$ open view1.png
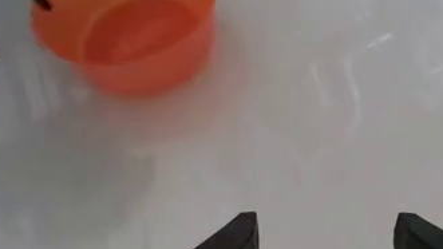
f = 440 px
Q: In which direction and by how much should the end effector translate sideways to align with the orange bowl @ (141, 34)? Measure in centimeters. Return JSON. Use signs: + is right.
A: {"right_cm": -11.7}
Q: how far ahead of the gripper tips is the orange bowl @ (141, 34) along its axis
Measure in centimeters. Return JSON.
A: {"answer_cm": 24.0}
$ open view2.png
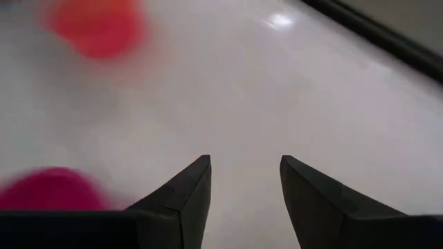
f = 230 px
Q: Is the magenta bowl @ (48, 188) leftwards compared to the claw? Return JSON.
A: {"answer": true}
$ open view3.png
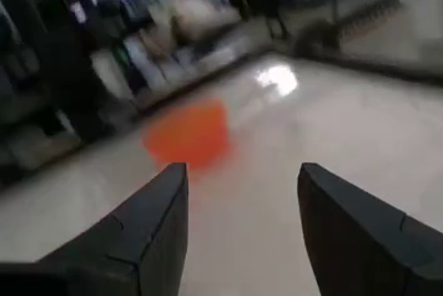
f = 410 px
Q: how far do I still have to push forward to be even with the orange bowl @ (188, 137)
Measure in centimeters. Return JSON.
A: {"answer_cm": 40.4}
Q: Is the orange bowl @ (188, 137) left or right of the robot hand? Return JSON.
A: {"answer": "left"}
